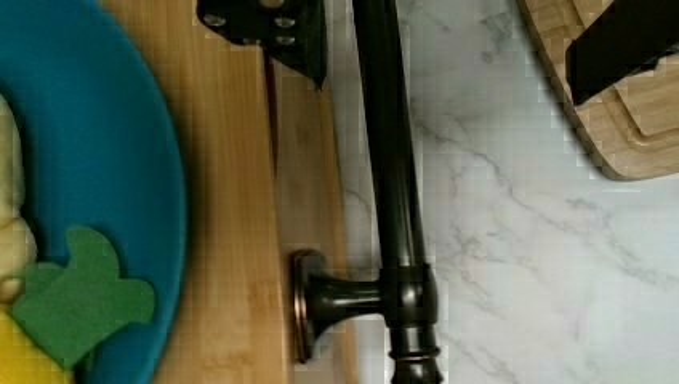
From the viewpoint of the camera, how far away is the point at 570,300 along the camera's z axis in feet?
0.975

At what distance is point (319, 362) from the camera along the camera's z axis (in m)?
0.247

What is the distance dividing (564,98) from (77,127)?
261 mm

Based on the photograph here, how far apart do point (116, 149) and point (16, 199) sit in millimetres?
46

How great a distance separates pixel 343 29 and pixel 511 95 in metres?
0.121

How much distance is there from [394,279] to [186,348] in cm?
9.5

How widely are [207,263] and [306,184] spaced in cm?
7.7

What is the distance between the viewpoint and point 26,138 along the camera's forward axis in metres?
0.227

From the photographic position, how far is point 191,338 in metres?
0.207

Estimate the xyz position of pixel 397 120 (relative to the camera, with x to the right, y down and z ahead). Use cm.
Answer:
(2.5, -3.2, 23.9)

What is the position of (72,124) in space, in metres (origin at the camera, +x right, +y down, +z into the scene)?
(-0.122, -0.028, 0.221)

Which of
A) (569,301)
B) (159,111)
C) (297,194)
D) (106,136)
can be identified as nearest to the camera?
(159,111)

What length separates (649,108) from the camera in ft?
0.916

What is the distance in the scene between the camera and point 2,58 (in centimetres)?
22.7

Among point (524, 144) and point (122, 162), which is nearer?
point (122, 162)

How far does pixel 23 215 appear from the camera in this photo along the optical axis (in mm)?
223

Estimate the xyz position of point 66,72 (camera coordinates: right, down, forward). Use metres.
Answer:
(-0.124, -0.050, 0.219)

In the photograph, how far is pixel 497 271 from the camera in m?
0.308

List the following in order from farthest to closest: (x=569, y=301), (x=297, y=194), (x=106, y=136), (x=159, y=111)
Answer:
1. (x=569, y=301)
2. (x=297, y=194)
3. (x=106, y=136)
4. (x=159, y=111)

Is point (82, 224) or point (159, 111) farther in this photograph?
point (82, 224)

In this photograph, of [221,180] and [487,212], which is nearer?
[221,180]

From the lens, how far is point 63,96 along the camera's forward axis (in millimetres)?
222

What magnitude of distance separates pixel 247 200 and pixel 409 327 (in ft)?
0.307
